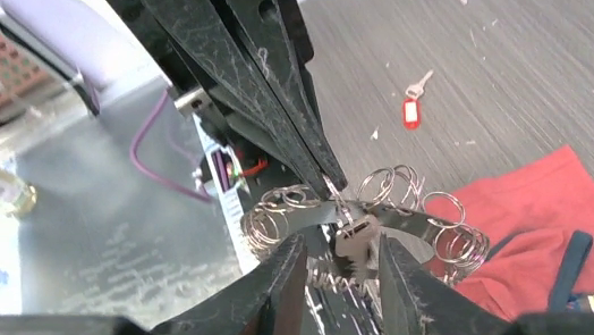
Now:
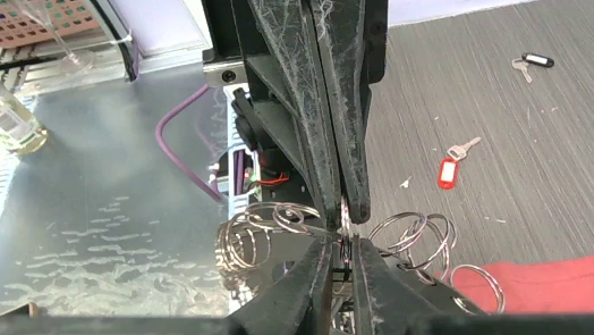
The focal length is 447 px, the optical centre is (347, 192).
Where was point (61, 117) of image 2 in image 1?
[43, 170]
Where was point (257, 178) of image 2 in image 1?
[239, 171]
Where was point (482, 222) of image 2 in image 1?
[453, 148]
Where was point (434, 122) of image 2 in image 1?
[386, 68]
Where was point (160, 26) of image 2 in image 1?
[105, 56]
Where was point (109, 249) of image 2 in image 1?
[127, 275]
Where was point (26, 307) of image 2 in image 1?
out of view
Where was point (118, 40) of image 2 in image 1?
[70, 81]
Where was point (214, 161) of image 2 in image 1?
[196, 167]
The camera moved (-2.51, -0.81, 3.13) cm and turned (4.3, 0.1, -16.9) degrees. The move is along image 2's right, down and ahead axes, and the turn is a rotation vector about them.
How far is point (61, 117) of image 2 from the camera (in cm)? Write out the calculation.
Same point in image 1: (43, 170)
Lens distortion: small
With the camera's turn undone = (43, 170) rotated by (-4.3, -0.1, 16.9) degrees = (59, 116)
Disparity in x = 59 - 61 = -2 px, too small to triangulate
Estimated depth ≈ 72.8 cm
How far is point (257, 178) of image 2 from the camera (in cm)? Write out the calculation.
Same point in image 1: (239, 171)
Lens distortion: small
With the camera's turn undone = (239, 171) rotated by (-4.3, -0.1, 16.9) degrees = (244, 174)
Disparity in x = 244 - 257 = -13 px
Pixels from centre = 244 - 347 = -103 px
Depth = (focal length · move right - pixels from centre · move ahead) / disparity = (447 · (-2.51) - (-103) · 3.13) / (-13) = (-1121.97 - (-322.39)) / (-13) = -799.58 / (-13) = 61.5 cm
